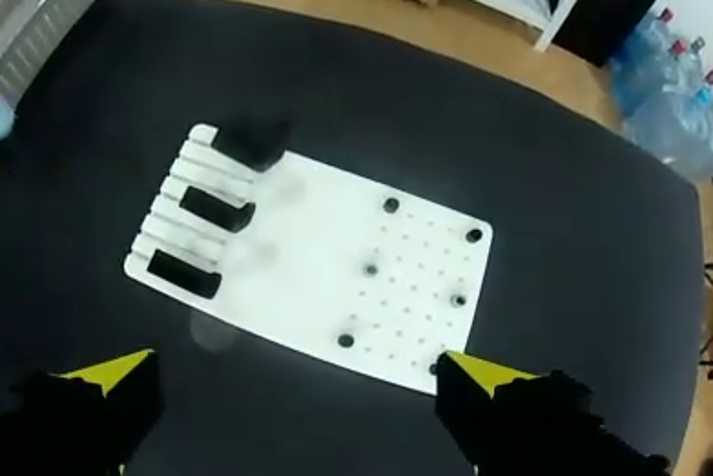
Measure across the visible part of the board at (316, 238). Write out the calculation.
Real size ≈ 15.7 cm
Opposite edges: (280, 344), (341, 170)
Size in pixels = √((341 − 280)² + (344 − 170)²) = 184 px
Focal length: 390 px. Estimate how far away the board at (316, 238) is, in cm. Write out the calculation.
Depth = focal length × real size ÷ size in pixels = 390 × 15.7 ÷ 184 = 33.3 cm
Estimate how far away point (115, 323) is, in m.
0.297
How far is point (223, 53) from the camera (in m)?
0.391
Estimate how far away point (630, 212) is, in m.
0.340
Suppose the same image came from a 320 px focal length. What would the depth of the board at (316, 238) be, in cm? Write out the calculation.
Depth = focal length × real size ÷ size in pixels = 320 × 15.7 ÷ 184 = 27.3 cm
